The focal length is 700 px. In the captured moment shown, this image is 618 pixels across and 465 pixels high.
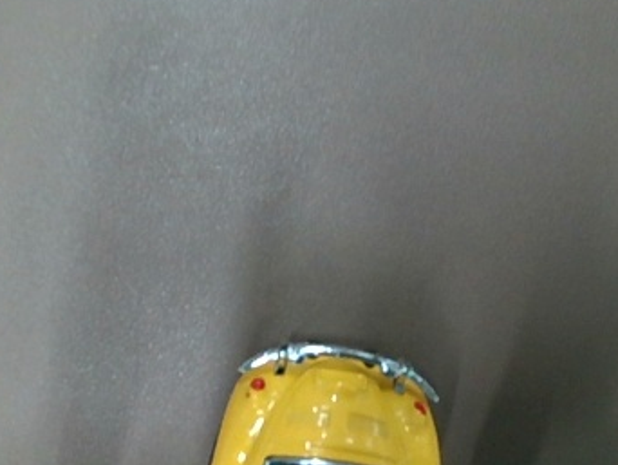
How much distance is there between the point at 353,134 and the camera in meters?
0.151

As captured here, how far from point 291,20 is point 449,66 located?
3.4 centimetres

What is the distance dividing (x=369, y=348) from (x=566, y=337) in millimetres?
43

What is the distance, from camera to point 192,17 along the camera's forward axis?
0.150m

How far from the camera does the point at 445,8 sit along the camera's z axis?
0.152 m

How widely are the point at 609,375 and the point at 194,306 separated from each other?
3.63 inches

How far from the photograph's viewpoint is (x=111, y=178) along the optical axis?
14.9 centimetres

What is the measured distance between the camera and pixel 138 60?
15.0 centimetres

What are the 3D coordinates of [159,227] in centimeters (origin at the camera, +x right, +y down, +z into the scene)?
(-3.2, -0.1, 14.9)

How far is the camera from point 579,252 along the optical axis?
0.152m

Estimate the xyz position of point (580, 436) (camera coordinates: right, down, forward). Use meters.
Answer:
(0.060, 0.045, 0.152)

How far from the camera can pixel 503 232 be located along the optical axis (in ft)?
0.498

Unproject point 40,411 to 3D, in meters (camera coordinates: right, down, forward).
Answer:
(-0.058, 0.039, 0.148)

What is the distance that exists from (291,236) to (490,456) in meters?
0.065

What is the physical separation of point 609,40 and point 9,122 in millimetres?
128

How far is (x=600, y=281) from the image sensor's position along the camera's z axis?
15.2 centimetres

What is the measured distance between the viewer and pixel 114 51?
5.89 inches

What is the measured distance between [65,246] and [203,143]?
3.7 centimetres
